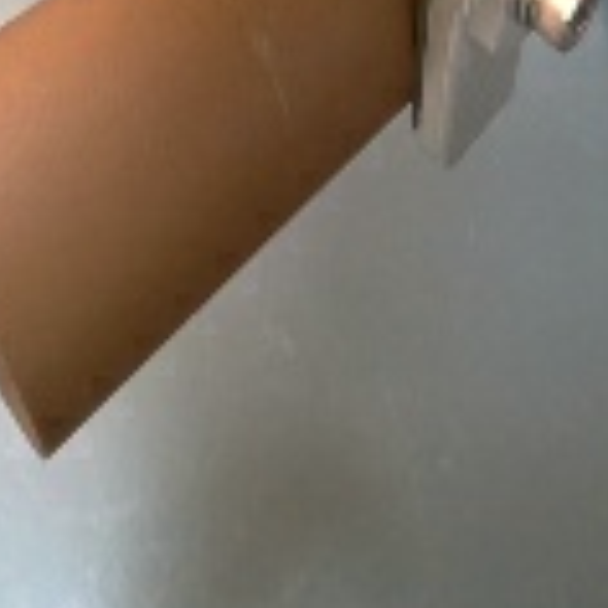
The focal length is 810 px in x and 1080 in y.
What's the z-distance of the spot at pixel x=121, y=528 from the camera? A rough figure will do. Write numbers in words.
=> twenty-two centimetres
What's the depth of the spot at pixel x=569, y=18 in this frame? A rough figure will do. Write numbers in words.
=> ten centimetres
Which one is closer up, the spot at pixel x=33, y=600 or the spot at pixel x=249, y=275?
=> the spot at pixel x=33, y=600
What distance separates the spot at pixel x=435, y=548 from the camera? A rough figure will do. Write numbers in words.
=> twenty-two centimetres
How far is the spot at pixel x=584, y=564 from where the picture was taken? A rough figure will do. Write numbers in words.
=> twenty-two centimetres
